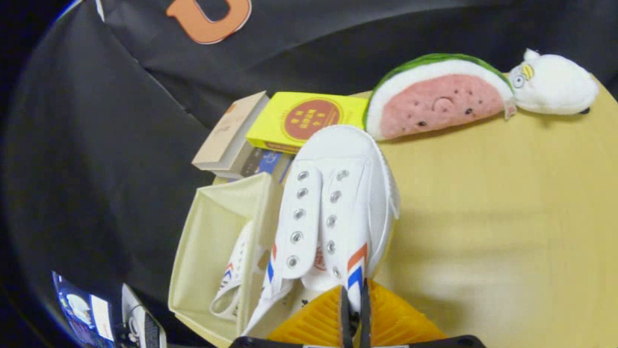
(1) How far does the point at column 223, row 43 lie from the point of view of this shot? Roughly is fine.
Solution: About 25 in.
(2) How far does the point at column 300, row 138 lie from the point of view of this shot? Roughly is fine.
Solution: About 20 in.
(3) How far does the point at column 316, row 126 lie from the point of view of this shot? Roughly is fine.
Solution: About 20 in.
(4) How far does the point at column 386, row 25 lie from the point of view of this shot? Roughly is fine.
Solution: About 18 in.
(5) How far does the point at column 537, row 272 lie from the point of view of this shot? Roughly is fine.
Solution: About 7 in.
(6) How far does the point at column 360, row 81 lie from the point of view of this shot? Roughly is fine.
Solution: About 26 in.
